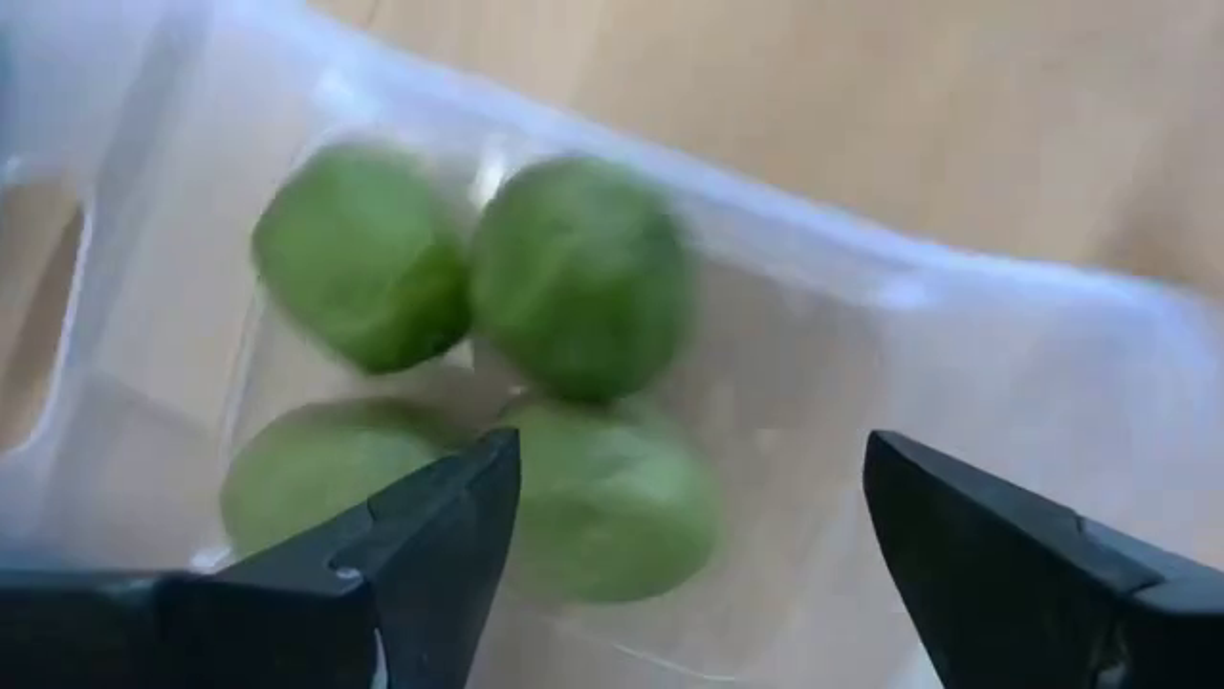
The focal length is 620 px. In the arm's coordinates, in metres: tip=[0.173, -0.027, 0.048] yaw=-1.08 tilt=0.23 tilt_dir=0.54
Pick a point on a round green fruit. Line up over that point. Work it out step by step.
Round green fruit: at (580, 251)
Going straight down, the gripper lands at: (657, 394)
Error right in the picture ≈ -0.018 m
Error up in the picture ≈ 0.037 m
Picture right, in the arm's axes = (cos(yaw), sin(yaw)) = (cos(-1.08), sin(-1.08)) = (0.471, -0.882)
Picture up, in the arm's axes = (-sin(yaw), cos(yaw)) = (0.882, 0.471)
Move = error right × picture right + error up × picture up = -0.018 × (0.471, -0.882) + 0.037 × (0.882, 0.471) = (0.024, 0.033) m
Goal = tip + move = (0.173, -0.027) + (0.024, 0.033) = (0.197, 0.006) m
Distance to move = √(0.024² + 0.033²) = 0.041 m
Lined up to begin with (within 0.02 m)? 0.041 ≥ 0.02, so no
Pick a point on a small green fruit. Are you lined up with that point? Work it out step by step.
Small green fruit: at (618, 500)
Going straight down, the gripper lands at: (657, 394)
Error right in the picture ≈ -0.011 m
Error up in the picture ≈ -0.016 m
Picture right, in the arm's axes = (cos(yaw), sin(yaw)) = (cos(-1.08), sin(-1.08)) = (0.471, -0.882)
Picture up, in the arm's axes = (-sin(yaw), cos(yaw)) = (0.882, 0.471)
Move = error right × picture right + error up × picture up = -0.011 × (0.471, -0.882) + (-0.016) × (0.882, 0.471) = (-0.019, 0.002) m
Goal = tip + move = (0.173, -0.027) + (-0.019, 0.002) = (0.154, -0.025) m
Distance to move = √((-0.019)² + 0.002²) = 0.019 m
Lined up (within 0.02 m)? 0.019 < 0.02, so yes
